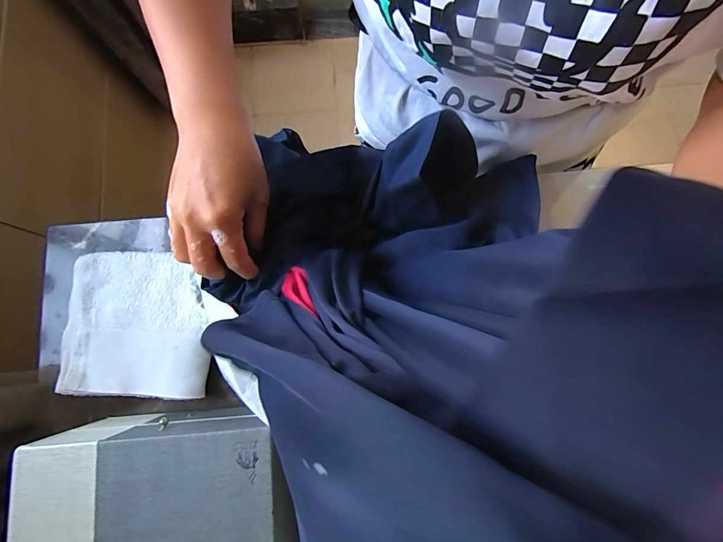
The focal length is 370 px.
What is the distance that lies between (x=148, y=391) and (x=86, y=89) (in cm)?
90.2

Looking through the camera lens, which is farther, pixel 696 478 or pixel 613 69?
pixel 613 69

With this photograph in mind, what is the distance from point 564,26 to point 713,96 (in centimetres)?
14.8

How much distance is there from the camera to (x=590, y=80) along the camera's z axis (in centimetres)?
20.9

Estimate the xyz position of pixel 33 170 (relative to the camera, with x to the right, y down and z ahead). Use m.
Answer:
(-0.695, -0.212, 0.781)

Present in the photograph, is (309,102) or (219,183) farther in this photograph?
(309,102)

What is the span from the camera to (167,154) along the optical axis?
1.252 m

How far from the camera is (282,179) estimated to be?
1.109 feet

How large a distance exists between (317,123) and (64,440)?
3.697ft

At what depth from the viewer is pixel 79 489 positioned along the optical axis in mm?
355

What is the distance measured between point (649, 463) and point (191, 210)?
0.273 meters

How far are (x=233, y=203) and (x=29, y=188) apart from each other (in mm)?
793

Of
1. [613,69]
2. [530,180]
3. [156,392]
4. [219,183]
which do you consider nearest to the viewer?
[613,69]

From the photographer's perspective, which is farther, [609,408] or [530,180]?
[530,180]

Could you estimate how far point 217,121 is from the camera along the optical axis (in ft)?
0.869

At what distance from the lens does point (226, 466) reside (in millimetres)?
356

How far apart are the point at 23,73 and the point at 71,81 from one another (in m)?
0.146

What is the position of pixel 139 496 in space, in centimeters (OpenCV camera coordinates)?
(-21.4, 21.8, 35.3)

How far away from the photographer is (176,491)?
1.161 ft

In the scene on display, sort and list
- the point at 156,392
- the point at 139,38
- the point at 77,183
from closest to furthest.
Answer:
the point at 156,392 → the point at 77,183 → the point at 139,38

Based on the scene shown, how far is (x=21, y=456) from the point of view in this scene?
36.1 cm

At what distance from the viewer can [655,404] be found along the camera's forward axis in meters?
0.066

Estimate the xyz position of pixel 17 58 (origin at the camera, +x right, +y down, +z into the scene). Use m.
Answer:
(-0.699, -0.431, 0.750)
